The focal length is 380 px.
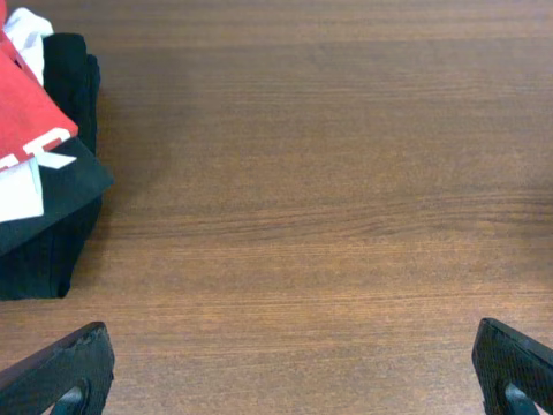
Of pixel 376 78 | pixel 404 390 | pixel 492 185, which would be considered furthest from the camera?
pixel 376 78

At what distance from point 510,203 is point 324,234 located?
7.72 inches

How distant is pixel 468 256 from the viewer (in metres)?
0.345

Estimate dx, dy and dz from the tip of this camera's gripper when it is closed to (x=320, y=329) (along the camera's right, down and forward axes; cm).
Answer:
(3.5, 7.1, 22.6)

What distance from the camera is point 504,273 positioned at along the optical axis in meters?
0.336

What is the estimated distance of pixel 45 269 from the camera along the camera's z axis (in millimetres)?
318

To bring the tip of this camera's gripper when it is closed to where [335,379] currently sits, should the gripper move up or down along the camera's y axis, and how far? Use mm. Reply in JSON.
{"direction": "down", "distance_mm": 107}

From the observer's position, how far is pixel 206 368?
1.019 feet

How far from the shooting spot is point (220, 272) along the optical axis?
34.8cm

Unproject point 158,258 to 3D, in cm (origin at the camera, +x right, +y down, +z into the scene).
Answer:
(-11.0, 4.8, 35.7)

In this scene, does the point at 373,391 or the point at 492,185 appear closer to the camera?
the point at 373,391

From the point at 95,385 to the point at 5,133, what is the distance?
10.07 inches

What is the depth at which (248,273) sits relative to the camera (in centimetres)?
34.6

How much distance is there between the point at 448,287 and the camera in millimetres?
332

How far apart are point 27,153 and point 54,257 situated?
92 mm

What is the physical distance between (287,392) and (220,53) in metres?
0.399

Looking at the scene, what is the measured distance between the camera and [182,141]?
42.0 centimetres

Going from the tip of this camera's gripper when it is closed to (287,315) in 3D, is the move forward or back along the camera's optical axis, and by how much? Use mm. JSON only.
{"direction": "forward", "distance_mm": 232}

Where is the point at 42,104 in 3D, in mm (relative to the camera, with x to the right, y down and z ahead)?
(-175, -77, 287)

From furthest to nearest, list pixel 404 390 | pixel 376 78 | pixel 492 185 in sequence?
pixel 376 78, pixel 492 185, pixel 404 390

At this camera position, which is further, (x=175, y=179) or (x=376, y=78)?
(x=376, y=78)

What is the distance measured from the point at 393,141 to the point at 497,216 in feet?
0.433

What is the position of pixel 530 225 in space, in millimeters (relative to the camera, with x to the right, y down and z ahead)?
(253, 18, 357)

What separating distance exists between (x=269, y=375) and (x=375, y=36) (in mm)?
430

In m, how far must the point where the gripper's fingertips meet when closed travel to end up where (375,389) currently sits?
0.244

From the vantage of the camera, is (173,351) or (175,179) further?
(175,179)

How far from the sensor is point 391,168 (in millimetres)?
393
